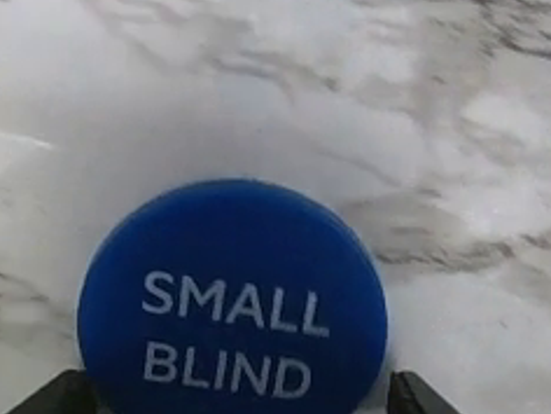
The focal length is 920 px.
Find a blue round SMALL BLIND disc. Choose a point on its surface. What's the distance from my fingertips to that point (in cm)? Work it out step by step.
Where the fingertips would meet: pixel (239, 392), depth ≈ 14.9 cm
Blue round SMALL BLIND disc: pixel (234, 309), depth ≈ 13.9 cm
Ahead = object depth - fingertip depth = 13.9 - 14.9 = -1.0 cm
Right of the fingertips ≈ 0.0 cm
Down from the fingertips ≈ -1.4 cm
Distance = sqrt(ahead^2 + right^2 + down^2) = sqrt((-1.0)^2 + 0.0^2 + (-1.4)^2) = 1.7 cm
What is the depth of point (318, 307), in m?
0.139
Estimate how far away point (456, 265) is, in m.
0.144
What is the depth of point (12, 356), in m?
0.149
